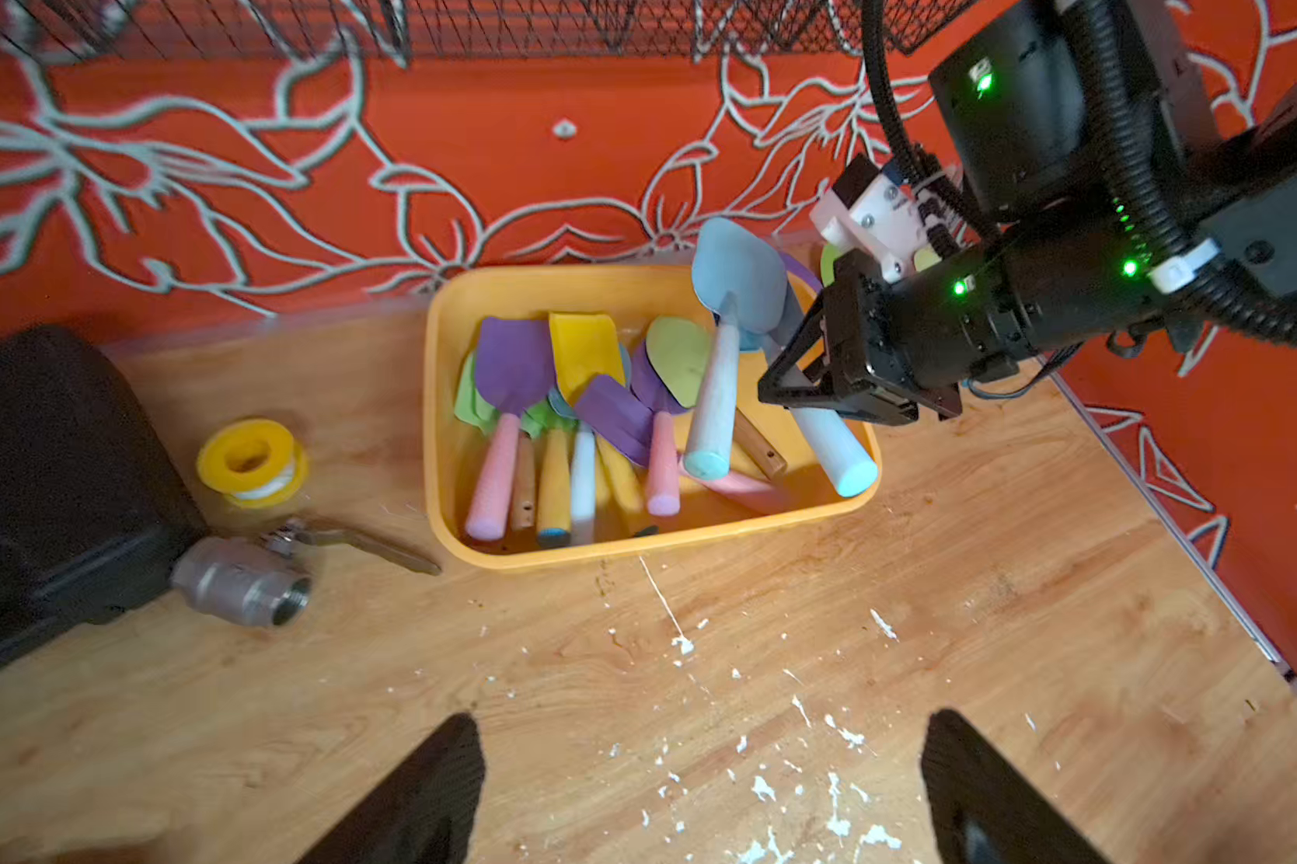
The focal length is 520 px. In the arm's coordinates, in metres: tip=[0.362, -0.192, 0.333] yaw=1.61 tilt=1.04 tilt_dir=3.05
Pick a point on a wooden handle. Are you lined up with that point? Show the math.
Wooden handle: at (521, 510)
Going straight down, the gripper lands at: (597, 775)
Gap right in the picture ~ -0.075 m
Gap up in the picture ~ 0.159 m
Picture right, in the arm's axes = (cos(yaw), sin(yaw)) = (cos(1.61), sin(1.61)) = (-0.039, 0.999)
Picture up, in the arm's axes = (-sin(yaw), cos(yaw)) = (-0.999, -0.039)
Move = gap right * picture right + gap up * picture up = -0.075 * (-0.039, 0.999) + 0.159 * (-0.999, -0.039) = (-0.156, -0.081) m
New position = tip + move = (0.362, -0.192) + (-0.156, -0.081) = (0.206, -0.273) m
Length of the move = sqrt((-0.156)**2 + (-0.081)**2) = 0.176 m
Lined up (within 0.02 m)? 0.176 >= 0.02, so no
